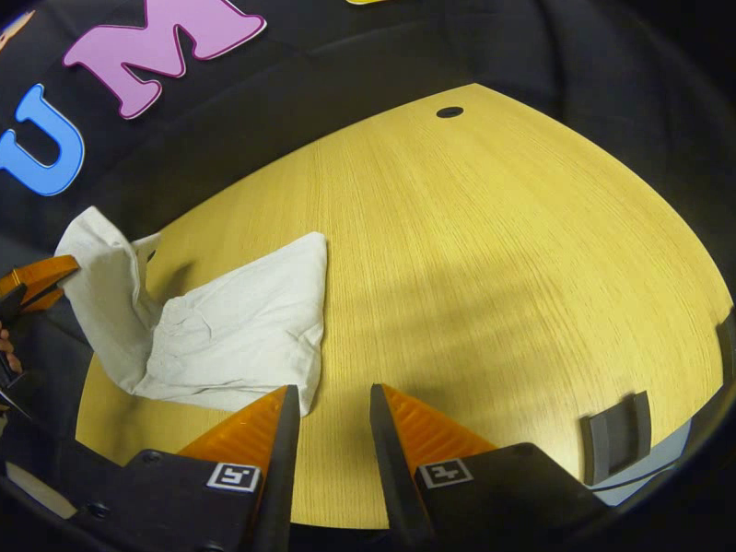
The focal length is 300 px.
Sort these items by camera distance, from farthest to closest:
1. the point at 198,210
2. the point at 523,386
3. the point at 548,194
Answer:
the point at 198,210, the point at 548,194, the point at 523,386

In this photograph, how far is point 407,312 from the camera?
0.918ft

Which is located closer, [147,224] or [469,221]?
[469,221]

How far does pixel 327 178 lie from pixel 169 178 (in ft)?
1.51

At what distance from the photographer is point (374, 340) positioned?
27.6 centimetres

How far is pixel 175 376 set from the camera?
291 mm

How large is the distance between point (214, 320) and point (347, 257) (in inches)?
8.04

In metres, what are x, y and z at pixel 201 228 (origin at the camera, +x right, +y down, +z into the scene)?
(-0.412, -0.134, 0.640)

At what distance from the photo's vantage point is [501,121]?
16.00 inches

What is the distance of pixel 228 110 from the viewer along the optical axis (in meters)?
0.51

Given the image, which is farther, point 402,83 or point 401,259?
point 402,83

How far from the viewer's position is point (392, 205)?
0.39 m

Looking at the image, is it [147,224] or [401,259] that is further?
[147,224]

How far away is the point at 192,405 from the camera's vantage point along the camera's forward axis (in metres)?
0.30

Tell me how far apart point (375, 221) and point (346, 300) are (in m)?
0.13

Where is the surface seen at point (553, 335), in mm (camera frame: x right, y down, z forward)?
(152, 56, 201)

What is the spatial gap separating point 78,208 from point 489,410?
1.07 meters

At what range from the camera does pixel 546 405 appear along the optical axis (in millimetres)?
170

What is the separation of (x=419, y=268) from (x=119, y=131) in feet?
2.47

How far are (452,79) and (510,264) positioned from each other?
23.42 inches

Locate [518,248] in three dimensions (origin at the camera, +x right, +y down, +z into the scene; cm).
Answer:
(15.0, -2.9, 26.5)

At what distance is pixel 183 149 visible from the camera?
55.5 centimetres

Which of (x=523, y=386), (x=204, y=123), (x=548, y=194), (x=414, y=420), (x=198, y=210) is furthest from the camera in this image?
(x=198, y=210)
